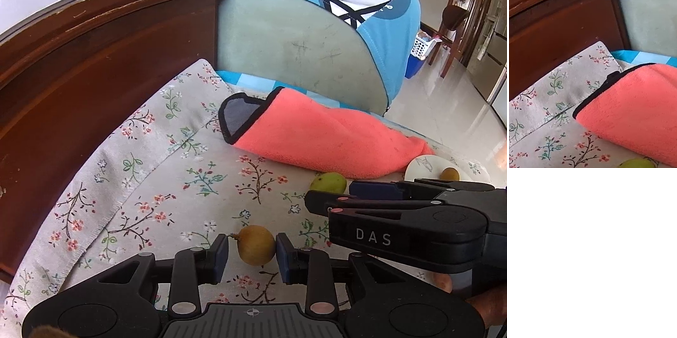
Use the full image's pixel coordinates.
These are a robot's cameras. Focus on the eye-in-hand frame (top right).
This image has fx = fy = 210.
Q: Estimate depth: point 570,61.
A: Roughly 13.5 in from the viewpoint.
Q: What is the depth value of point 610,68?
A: Maybe 13.6 in.
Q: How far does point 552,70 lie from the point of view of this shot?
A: 13.6 in from the camera.
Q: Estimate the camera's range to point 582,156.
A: I'd estimate 8.3 in.
